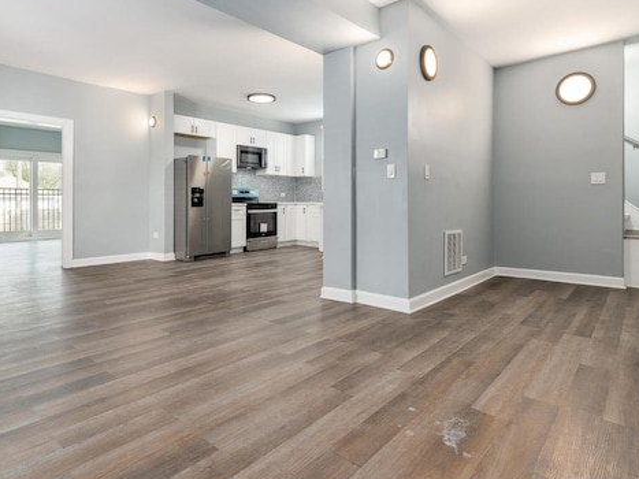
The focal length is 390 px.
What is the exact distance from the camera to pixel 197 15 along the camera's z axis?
334 centimetres

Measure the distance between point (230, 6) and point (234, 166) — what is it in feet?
15.4

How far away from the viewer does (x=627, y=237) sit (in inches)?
170

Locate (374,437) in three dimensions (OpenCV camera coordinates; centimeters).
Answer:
(21, 76, 159)

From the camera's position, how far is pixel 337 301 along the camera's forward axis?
3641 mm

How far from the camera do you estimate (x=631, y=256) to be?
435 centimetres

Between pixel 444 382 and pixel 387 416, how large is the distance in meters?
0.48

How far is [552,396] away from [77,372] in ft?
7.88

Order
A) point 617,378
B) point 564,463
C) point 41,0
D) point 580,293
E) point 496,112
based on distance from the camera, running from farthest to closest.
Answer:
point 496,112 → point 580,293 → point 41,0 → point 617,378 → point 564,463

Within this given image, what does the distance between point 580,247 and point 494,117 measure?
6.02 feet

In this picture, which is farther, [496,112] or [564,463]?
[496,112]

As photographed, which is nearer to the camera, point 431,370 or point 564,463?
point 564,463

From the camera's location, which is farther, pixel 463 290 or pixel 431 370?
pixel 463 290

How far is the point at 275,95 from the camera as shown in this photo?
239 inches

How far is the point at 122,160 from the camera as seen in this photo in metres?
5.80

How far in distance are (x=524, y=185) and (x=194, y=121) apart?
16.8 feet

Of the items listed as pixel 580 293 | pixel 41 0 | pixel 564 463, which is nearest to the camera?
pixel 564 463

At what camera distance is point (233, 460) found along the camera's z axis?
143 cm

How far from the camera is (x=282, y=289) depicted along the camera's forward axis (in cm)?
414

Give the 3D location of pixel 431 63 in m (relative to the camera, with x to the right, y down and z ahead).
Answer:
(1.00, -1.59, 3.43)

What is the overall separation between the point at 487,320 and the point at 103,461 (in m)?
2.68

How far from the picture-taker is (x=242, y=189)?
752 cm

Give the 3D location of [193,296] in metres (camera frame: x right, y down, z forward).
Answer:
(-1.24, 0.54, 3.83)
